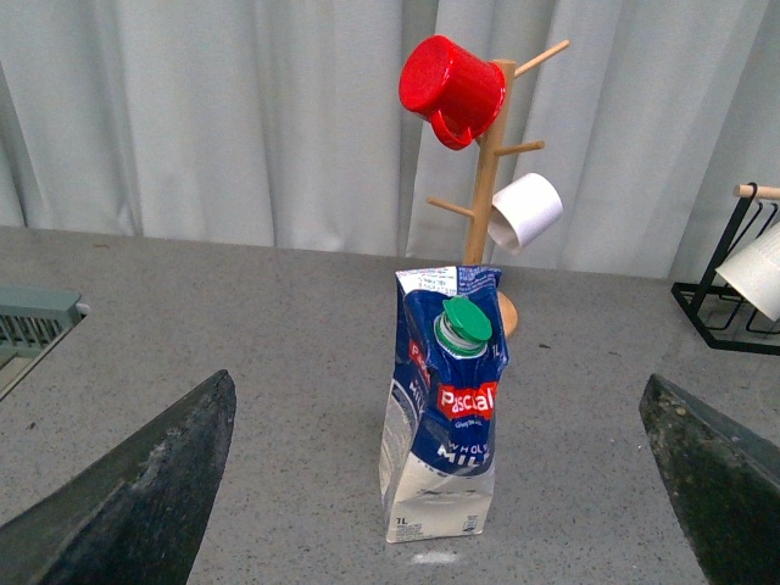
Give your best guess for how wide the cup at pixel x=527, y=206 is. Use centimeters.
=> 8.7 cm.
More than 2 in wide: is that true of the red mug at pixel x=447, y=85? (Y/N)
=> Y.
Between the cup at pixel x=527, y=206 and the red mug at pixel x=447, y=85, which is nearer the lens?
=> The red mug.
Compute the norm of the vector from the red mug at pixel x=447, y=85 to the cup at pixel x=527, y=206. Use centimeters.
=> 17.2 cm.
